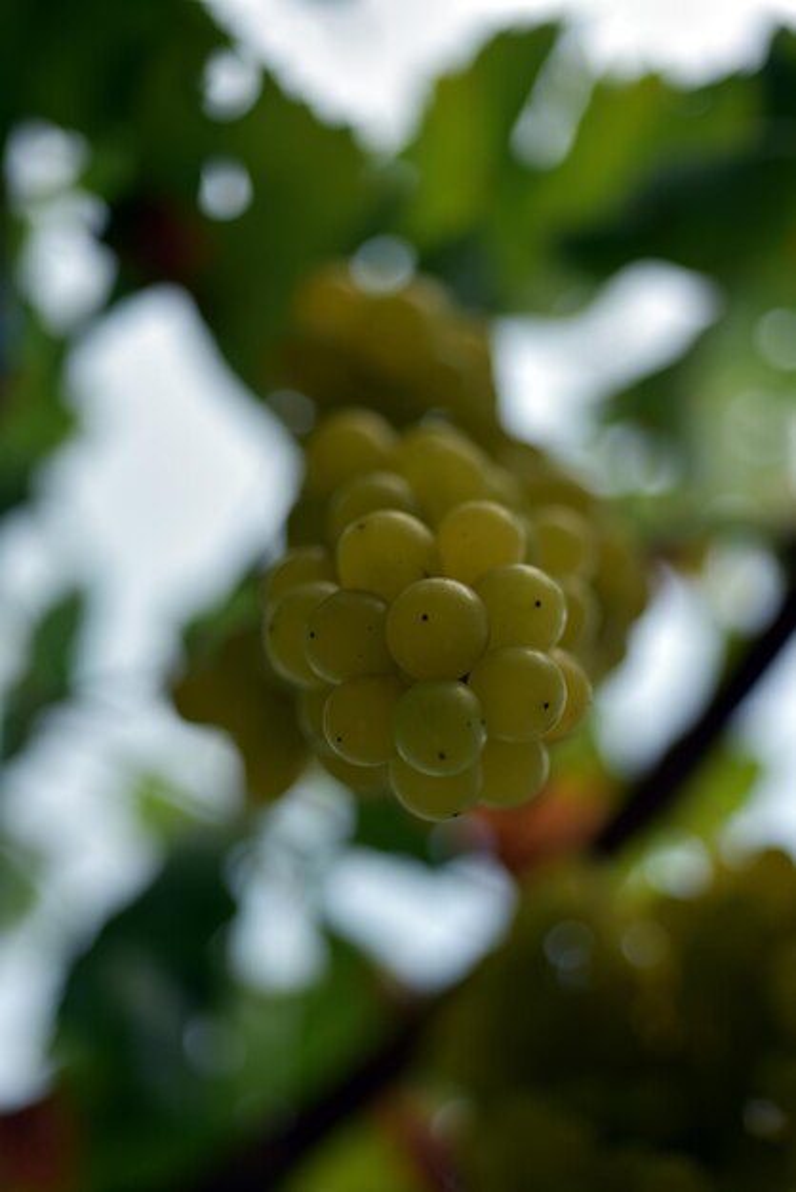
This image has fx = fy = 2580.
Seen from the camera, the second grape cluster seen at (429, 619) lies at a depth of 0.35 m.
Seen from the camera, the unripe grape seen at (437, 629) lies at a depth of 0.35 m.
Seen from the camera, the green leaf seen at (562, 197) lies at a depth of 0.57 m.
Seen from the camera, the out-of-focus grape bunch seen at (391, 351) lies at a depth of 0.47 m.
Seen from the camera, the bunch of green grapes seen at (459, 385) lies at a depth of 0.46 m.
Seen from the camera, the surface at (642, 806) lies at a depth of 0.54 m.
